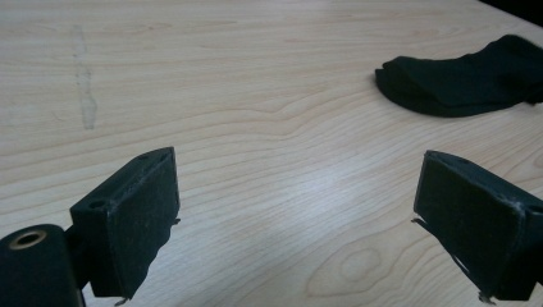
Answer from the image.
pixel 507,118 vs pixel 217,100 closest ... Pixel 217,100
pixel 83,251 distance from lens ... 0.06 m
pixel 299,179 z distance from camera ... 0.17 m
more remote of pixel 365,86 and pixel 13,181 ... Pixel 365,86
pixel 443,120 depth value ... 0.24 m
